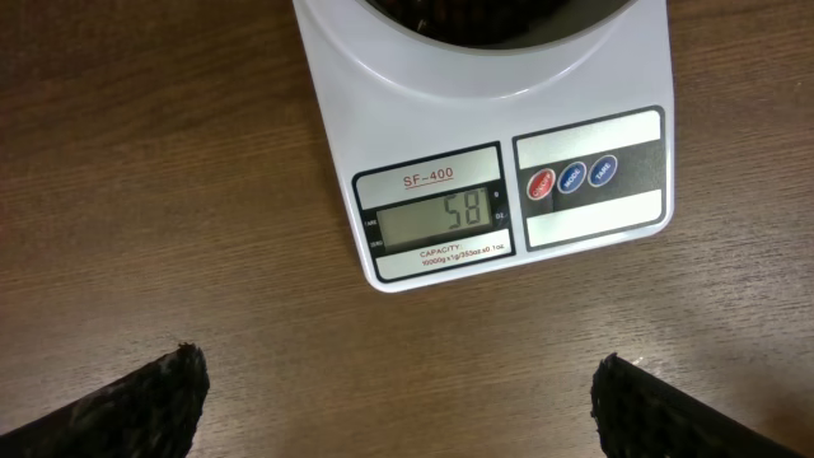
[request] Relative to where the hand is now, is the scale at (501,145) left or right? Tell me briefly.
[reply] In this image, the scale at (501,145) sits on the gripper's right.
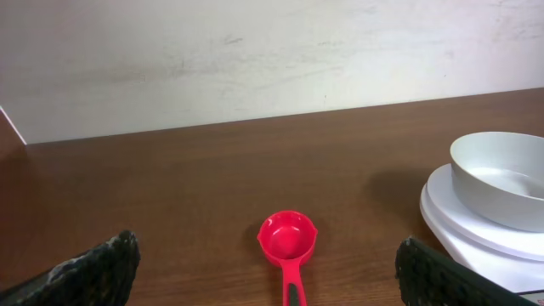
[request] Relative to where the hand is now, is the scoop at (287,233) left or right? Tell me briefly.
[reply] In this image, the scoop at (287,233) sits on the gripper's right.
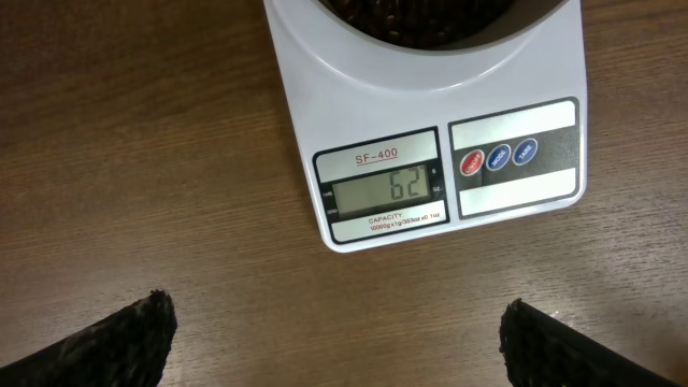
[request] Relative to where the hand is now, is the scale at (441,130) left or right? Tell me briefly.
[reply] In this image, the scale at (441,130) sits on the gripper's right.
